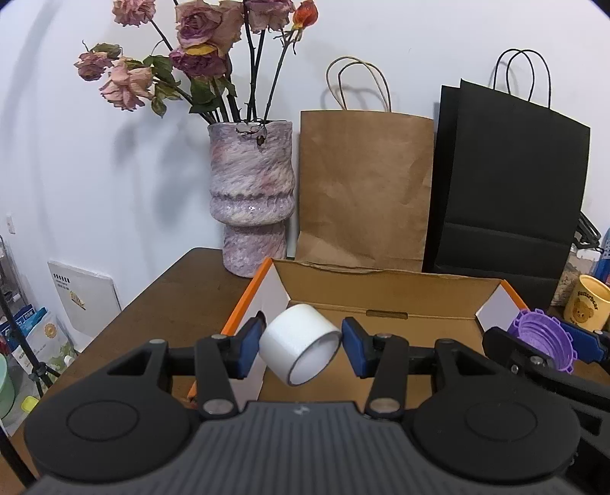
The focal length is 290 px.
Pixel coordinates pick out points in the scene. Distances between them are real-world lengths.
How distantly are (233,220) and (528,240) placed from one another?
44.3cm

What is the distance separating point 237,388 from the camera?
0.727ft

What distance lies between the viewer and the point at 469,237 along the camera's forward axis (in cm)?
35.2

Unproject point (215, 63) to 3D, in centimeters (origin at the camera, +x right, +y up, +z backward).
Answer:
(-9.7, 21.3, -25.5)

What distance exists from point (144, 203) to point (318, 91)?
0.446 meters

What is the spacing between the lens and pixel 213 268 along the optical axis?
477 millimetres

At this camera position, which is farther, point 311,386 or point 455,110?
point 455,110

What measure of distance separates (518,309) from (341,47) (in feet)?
1.521

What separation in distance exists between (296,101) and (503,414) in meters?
0.484

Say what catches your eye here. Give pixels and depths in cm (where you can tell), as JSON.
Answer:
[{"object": "white tape roll", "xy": [299, 348], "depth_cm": 13.0}, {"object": "black paper bag", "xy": [507, 182], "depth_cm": 31.1}, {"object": "cardboard box", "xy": [381, 289], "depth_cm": 36.0}, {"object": "lid", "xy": [541, 342]}, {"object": "table", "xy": [164, 300], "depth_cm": 38.3}, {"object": "brown paper bag", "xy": [363, 190], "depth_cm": 40.4}]

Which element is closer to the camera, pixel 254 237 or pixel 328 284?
pixel 328 284

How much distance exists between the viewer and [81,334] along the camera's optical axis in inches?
35.78

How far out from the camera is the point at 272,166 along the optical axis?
37.7 centimetres

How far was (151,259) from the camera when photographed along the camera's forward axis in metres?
0.634

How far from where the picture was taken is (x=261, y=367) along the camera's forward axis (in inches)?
10.67

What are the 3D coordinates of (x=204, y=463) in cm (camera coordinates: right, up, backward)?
(-1.8, -3.9, -4.0)

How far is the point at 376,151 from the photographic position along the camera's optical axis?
0.382 metres

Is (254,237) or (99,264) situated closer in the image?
(254,237)
